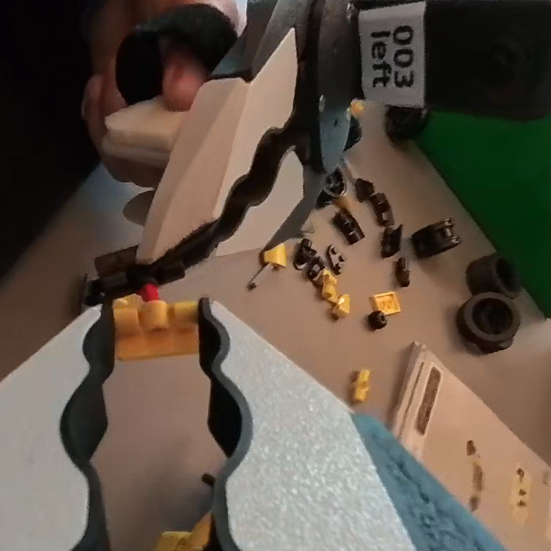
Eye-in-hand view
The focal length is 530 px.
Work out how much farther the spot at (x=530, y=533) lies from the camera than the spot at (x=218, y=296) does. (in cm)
10.3cm
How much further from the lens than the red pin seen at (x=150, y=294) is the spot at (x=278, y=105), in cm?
5.0cm
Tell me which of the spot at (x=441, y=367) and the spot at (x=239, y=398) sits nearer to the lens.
the spot at (x=239, y=398)
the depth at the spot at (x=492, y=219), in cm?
54.8cm
